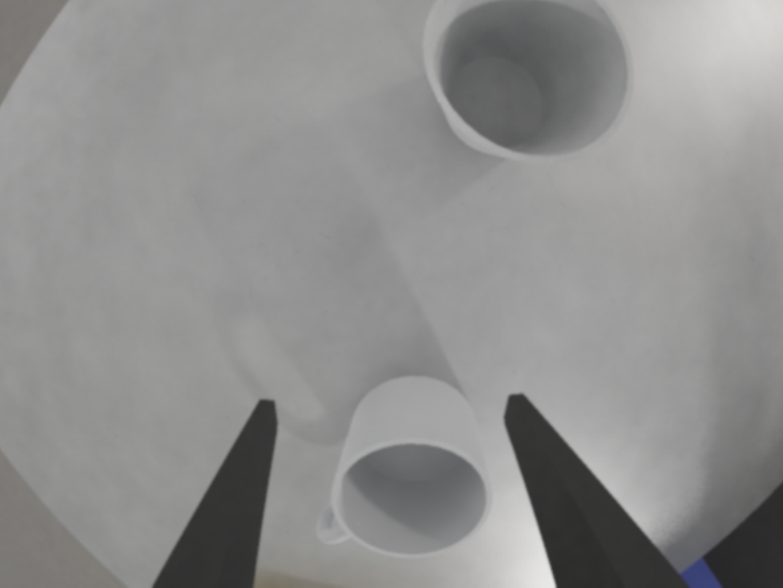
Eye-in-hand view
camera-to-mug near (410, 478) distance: 27 centimeters
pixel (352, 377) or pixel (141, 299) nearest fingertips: Pixel (352, 377)
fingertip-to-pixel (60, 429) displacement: 29 centimeters left, 18 centimeters down, 15 centimeters forward
